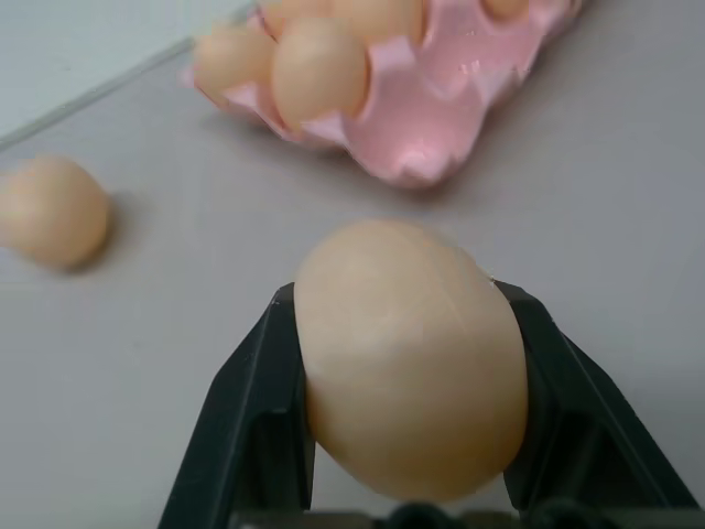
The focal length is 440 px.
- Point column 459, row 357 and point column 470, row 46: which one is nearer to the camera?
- point column 459, row 357
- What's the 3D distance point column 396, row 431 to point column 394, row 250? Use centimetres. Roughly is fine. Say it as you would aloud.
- three centimetres
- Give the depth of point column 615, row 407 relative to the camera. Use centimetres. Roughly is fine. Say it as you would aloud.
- six centimetres
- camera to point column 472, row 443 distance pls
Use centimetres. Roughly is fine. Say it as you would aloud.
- six centimetres
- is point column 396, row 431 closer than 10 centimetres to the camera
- yes
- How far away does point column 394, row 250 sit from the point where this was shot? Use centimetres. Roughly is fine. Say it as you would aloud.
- seven centimetres
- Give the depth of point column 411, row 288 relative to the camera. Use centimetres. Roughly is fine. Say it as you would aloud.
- seven centimetres
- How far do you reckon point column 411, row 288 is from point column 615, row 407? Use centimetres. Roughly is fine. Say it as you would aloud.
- three centimetres
